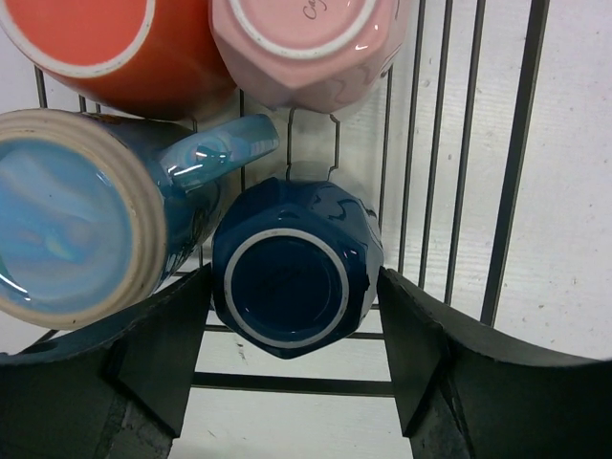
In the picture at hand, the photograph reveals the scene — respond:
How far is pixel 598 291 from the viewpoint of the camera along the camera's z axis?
0.274 metres

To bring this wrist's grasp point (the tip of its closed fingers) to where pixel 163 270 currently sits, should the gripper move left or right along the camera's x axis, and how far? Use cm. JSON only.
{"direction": "left", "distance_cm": 4.8}

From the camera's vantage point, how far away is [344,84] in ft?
0.423

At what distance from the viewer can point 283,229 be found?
130 millimetres

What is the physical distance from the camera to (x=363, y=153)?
0.839ft

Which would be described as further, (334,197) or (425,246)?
(425,246)

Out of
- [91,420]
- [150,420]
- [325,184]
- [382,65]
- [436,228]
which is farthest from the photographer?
[436,228]

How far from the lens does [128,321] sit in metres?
0.092

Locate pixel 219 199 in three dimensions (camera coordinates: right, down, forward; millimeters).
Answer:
(-54, -19, 218)

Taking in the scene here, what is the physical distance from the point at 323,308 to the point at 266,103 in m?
0.082

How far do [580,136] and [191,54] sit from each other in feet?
0.821

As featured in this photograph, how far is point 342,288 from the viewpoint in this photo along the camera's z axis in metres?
0.134

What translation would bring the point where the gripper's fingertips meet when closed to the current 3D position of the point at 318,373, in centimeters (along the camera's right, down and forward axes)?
(1.4, 8.9, 15.0)

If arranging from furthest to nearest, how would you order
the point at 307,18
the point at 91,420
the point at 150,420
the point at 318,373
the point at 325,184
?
the point at 318,373 > the point at 325,184 > the point at 307,18 > the point at 150,420 > the point at 91,420

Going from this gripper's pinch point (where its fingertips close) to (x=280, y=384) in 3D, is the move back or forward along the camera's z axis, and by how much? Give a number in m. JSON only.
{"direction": "forward", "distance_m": 0.025}

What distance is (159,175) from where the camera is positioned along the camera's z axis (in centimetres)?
13.6

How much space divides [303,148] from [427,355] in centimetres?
19.3

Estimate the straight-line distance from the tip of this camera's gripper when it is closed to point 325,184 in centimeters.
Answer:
5.0

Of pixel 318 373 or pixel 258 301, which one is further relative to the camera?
pixel 318 373

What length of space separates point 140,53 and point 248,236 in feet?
0.243

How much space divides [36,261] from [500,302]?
285 millimetres

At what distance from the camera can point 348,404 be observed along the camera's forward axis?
304 millimetres

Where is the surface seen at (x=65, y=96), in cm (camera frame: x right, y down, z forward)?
(-16.9, -9.4, 25.3)

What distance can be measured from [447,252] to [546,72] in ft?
0.441

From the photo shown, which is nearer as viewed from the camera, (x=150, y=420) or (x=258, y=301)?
(x=150, y=420)

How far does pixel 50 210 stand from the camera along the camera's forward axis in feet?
0.421

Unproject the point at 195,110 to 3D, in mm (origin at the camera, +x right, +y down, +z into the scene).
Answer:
(-67, -70, 213)
